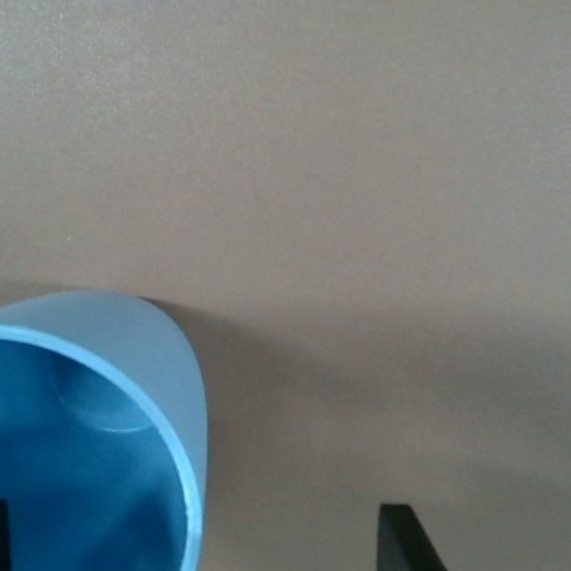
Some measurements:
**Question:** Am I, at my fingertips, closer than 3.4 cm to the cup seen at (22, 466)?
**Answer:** No

